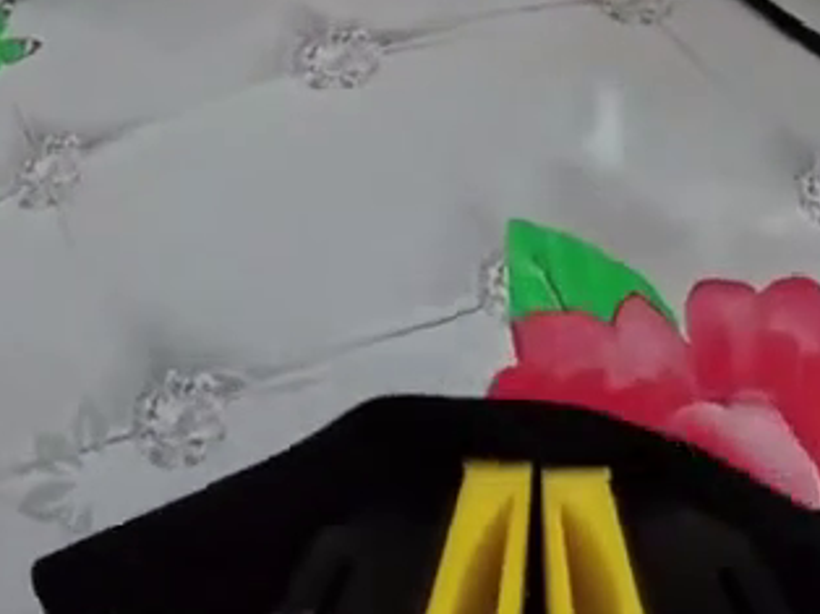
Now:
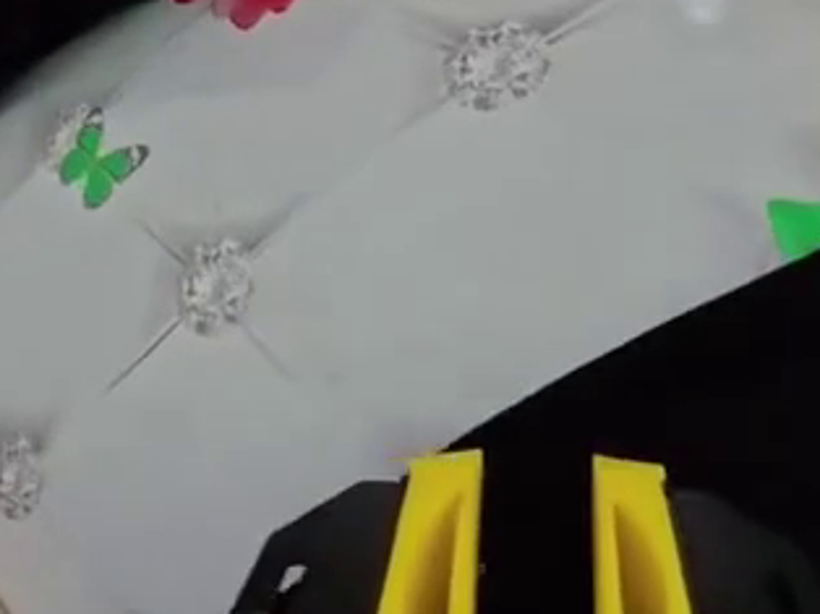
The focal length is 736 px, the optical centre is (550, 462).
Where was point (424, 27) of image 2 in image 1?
[295, 13]
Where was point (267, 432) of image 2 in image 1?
[48, 303]
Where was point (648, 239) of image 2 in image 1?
[405, 223]
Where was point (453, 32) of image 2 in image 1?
[315, 24]
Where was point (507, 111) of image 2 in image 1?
[331, 96]
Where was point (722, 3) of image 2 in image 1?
[534, 58]
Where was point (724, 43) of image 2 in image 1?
[522, 89]
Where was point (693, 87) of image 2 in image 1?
[484, 117]
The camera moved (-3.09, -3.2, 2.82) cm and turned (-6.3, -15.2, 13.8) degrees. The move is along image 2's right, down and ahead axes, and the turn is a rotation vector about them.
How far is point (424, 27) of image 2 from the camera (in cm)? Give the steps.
In image 1: (295, 13)
Lens distortion: too large to triangulate
Estimated depth ≈ 19.6 cm
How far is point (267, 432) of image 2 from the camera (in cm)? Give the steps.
In image 1: (48, 303)
Lens distortion: too large to triangulate
Estimated depth ≈ 19.8 cm
